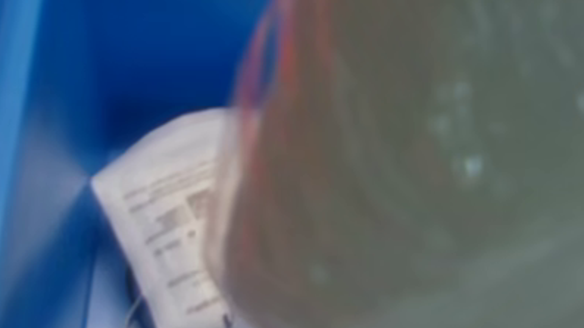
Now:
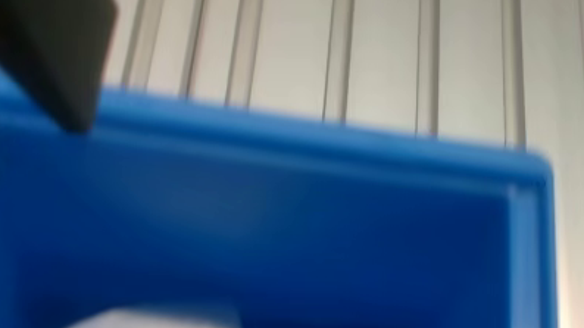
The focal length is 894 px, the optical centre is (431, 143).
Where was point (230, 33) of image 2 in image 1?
out of view
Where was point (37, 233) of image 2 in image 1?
[110, 27]
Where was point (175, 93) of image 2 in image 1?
out of view
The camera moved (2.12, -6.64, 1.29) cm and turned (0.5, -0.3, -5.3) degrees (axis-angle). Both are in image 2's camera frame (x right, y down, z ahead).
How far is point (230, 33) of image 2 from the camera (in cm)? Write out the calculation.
Match in image 1: out of view, so can't triangulate
Estimated depth ≈ 38.2 cm
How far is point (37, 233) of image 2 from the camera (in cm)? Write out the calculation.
Match in image 1: (110, 27)
Lens distortion: small
Corrected for the turn = (110, 27) rotated by (-0.5, 0.3, 5.3) degrees = (127, 6)
Shift in y = 6 - 233 = -227 px
Pixels from centre = 6 - 143 = -137 px
Depth = (focal length * move down - pixels from centre * move ahead) / shift = (894 * (-6.64) - (-137) * 1.29) / (-227) = (-5936.16 - (-176.73)) / (-227) = -5759.43 / (-227) = 25.4 cm
